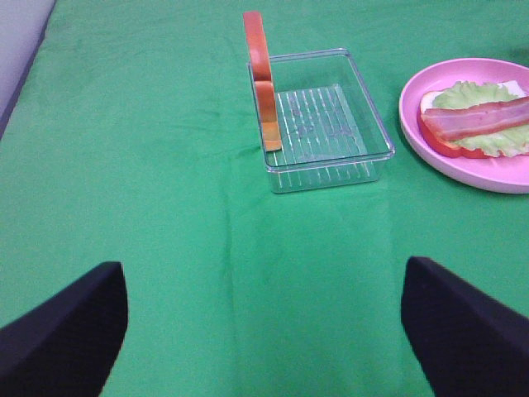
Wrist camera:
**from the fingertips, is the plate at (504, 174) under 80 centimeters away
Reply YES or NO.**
YES

